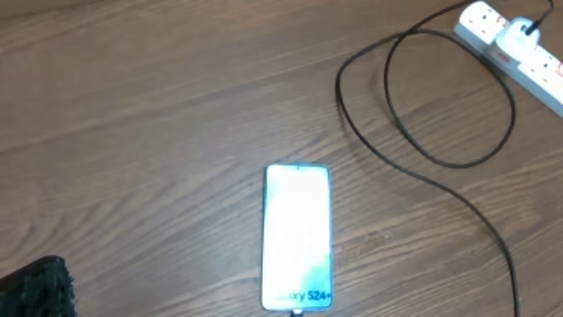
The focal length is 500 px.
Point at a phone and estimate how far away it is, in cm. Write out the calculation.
Pixel: (296, 269)
Edges: (297, 164), (297, 310)
Size in pixels = 310 - 164 = 146 px
Physical size ≈ 15.8 cm
Depth = focal length · physical size / size in pixels = 500 · 15.8 / 146 = 54.1 cm
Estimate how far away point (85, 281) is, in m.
0.493
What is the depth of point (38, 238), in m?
0.500
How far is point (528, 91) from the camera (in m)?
0.700
